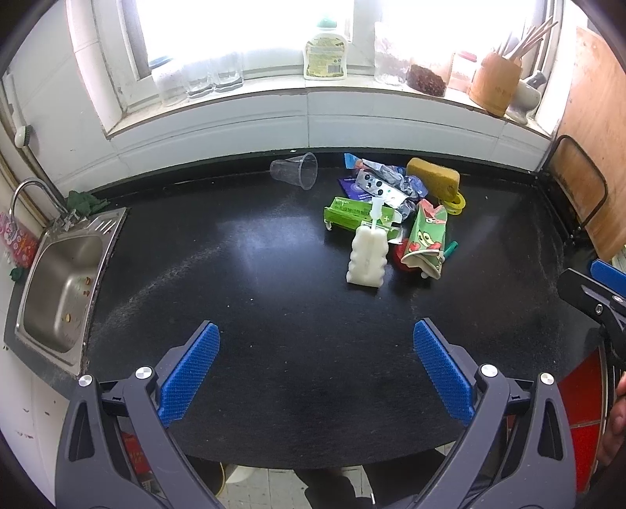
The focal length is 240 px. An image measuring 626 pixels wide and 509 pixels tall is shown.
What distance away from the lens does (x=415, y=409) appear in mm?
242

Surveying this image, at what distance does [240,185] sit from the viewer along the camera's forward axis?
17.85 inches

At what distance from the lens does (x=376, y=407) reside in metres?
0.248

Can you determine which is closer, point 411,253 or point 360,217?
point 411,253

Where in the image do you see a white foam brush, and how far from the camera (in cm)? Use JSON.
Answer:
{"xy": [368, 257], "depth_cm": 31.8}

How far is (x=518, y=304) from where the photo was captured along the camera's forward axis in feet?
1.000

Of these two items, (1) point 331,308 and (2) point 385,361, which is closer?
(2) point 385,361

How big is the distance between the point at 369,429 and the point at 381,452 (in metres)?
0.038

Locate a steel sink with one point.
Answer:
(63, 282)

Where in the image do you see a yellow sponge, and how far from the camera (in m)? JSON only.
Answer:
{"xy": [432, 176], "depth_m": 0.370}

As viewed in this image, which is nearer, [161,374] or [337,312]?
[161,374]

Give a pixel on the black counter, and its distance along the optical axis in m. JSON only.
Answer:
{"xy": [274, 298], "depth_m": 0.329}

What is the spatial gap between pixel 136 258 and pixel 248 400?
0.330 m

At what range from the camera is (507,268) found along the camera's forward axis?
13.53 inches

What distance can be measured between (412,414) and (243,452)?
218mm

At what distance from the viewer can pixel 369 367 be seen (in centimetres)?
27.6

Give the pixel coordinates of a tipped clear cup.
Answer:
[295, 170]

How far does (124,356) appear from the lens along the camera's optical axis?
0.268 metres

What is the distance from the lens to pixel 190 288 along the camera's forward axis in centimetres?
33.6

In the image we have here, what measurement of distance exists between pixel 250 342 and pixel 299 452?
15.9 cm

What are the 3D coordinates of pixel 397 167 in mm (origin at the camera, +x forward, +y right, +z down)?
(446, 168, -176)

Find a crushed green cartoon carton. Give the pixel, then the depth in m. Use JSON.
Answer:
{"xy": [427, 243], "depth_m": 0.303}

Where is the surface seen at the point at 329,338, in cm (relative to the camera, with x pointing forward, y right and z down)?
(29.8, 1.9, 10.8)
